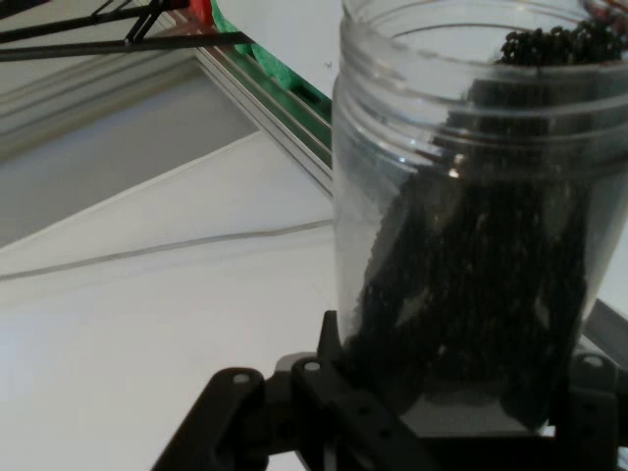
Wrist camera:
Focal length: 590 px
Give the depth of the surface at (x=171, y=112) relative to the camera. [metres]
Relative to the camera, the surface at (x=171, y=112) sits at a depth of 1.030m.
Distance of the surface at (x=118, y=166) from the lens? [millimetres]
The camera sees the surface at (x=118, y=166) at a depth of 940mm.
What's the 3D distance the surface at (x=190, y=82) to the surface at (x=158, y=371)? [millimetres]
In the real scene, the surface at (x=190, y=82) and the surface at (x=158, y=371) are separated by 616mm, point to point.
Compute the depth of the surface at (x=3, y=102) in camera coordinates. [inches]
The surface at (x=3, y=102) sits 41.1in from the camera.
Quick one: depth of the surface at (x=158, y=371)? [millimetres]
The z-distance from the camera to the surface at (x=158, y=371) is 652mm.
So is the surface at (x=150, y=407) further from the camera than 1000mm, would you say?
no
